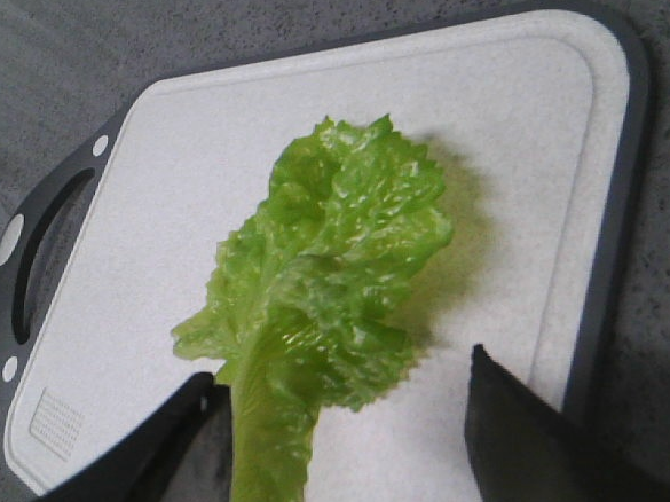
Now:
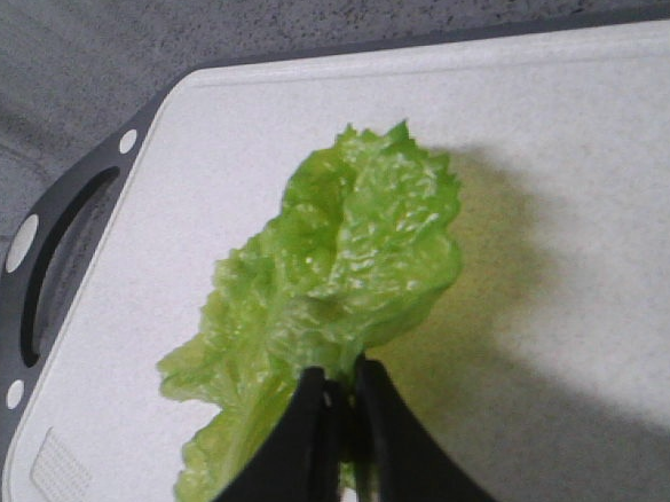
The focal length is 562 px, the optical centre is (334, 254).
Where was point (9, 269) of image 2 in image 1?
[0, 263]
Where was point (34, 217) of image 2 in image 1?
[20, 216]
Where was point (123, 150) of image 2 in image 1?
[96, 153]
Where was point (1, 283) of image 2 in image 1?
out of view
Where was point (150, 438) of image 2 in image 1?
[133, 376]
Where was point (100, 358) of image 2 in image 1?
[86, 324]
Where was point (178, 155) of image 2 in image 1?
[144, 152]
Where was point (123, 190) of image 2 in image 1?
[98, 186]
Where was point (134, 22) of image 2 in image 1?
[99, 45]
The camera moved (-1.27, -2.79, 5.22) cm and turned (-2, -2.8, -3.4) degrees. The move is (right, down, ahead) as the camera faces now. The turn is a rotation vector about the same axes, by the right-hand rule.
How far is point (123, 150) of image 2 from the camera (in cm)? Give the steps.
Match in image 1: (96, 153)
Lens distortion: small
With the camera's turn undone = (96, 153) rotated by (2, 2.8, 3.4) degrees = (133, 122)
Disparity in y = 122 - 150 = -28 px
Pixels from centre = 122 - 254 = -132 px
Depth = (focal length × move down - pixels from centre × move ahead) / disparity = (562 × (-2.79) - (-132) × 5.22) / (-28) = (-1567.98 - (-689.04)) / (-28) = -878.94 / (-28) = 31.4 cm
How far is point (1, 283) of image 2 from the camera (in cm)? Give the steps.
Match in image 1: out of view, so can't triangulate
Estimated depth ≈ 33.6 cm
